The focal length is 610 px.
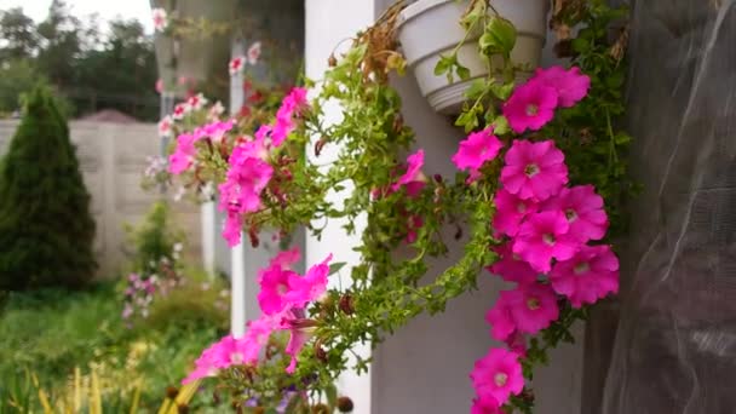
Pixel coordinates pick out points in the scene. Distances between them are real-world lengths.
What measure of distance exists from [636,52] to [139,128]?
736 cm

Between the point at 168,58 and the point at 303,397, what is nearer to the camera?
the point at 303,397

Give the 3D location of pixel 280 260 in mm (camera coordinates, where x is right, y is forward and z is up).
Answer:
(-155, 1084, -95)

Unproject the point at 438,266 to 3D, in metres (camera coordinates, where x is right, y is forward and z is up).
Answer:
(0.13, 1.11, -0.11)

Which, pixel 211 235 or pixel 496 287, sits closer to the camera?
pixel 496 287

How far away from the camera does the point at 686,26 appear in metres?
0.85

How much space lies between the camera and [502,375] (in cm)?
90

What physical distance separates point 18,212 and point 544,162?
23.7ft

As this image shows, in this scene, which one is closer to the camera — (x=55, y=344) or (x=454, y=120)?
(x=454, y=120)

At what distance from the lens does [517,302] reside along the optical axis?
0.92 m

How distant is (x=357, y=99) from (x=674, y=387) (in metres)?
0.64

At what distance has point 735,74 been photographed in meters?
0.75

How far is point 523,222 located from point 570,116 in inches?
7.5

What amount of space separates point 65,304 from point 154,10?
12.6 ft

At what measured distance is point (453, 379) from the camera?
44.6 inches

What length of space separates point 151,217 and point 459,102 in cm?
598

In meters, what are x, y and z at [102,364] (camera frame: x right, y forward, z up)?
(-1.49, 3.43, -0.88)

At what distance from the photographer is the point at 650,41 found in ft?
3.00

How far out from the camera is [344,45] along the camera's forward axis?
56.4 inches

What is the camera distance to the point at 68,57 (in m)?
12.4

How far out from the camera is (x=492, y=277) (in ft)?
3.68

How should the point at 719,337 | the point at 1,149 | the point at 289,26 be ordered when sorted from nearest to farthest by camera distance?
the point at 719,337
the point at 289,26
the point at 1,149

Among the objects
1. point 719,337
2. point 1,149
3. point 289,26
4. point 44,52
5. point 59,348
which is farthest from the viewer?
point 44,52
